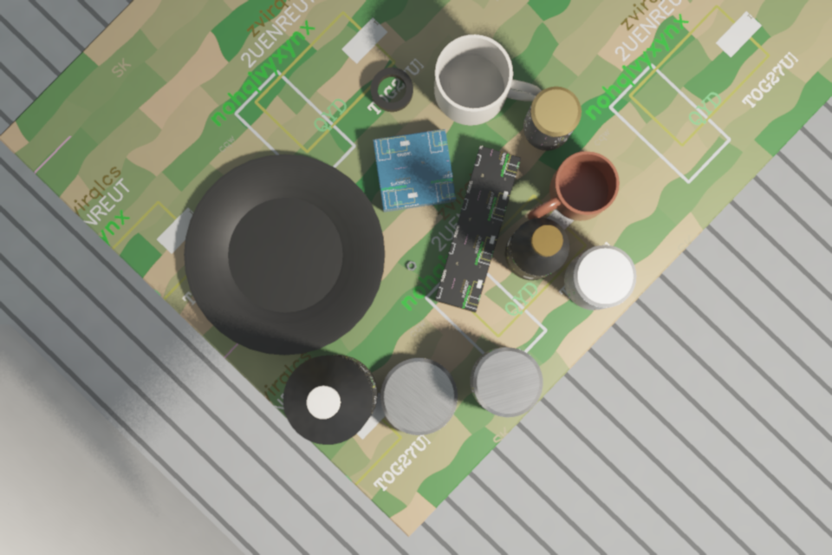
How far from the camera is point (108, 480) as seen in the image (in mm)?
2406

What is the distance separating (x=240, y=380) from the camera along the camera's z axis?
9.185ft

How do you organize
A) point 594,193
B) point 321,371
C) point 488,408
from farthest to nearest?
1. point 594,193
2. point 488,408
3. point 321,371

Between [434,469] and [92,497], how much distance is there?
580 millimetres

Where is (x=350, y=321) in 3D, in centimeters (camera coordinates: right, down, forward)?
(-7.3, 4.9, 187.4)

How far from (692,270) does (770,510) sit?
417 mm

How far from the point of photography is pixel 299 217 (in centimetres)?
188.8

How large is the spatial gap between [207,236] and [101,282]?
973 millimetres

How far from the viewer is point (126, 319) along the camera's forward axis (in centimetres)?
280.4

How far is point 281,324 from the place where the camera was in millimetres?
1878

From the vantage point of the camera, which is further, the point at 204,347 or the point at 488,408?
the point at 204,347

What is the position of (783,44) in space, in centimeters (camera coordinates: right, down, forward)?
(41.5, -26.3, 190.1)

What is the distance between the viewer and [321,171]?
6.173 ft

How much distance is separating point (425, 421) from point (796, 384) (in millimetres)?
1138

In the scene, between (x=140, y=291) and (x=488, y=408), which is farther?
(x=140, y=291)

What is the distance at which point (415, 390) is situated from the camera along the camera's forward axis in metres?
1.849

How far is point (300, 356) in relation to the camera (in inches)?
74.23
